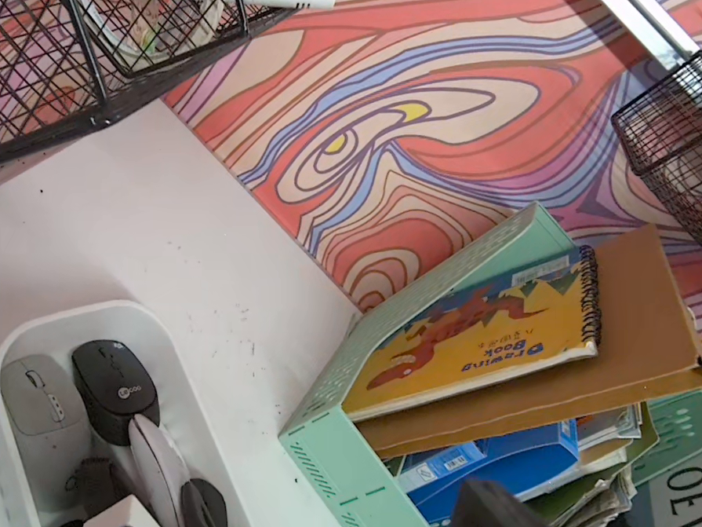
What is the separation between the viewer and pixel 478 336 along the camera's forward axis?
59.9cm

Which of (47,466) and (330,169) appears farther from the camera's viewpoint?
(330,169)

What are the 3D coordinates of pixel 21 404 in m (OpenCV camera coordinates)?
(-0.241, 0.100, 0.349)

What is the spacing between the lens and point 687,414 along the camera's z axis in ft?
2.163

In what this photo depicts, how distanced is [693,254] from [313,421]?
0.483m

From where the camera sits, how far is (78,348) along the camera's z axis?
1.410 feet

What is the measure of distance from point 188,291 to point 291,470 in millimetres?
204

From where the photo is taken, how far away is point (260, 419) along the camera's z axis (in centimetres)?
56.6

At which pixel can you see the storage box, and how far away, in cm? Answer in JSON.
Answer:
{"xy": [79, 320], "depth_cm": 41.5}

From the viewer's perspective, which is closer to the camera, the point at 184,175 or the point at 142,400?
the point at 142,400

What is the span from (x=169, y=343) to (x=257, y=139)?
377 mm

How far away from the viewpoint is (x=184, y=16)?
9.93 inches

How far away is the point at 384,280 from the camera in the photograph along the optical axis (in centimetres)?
82.8

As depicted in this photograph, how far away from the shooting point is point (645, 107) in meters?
0.644

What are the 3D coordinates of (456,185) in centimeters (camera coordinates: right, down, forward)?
(12.7, -9.7, 74.3)

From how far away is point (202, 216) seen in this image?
661mm

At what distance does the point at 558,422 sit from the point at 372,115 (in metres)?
0.390
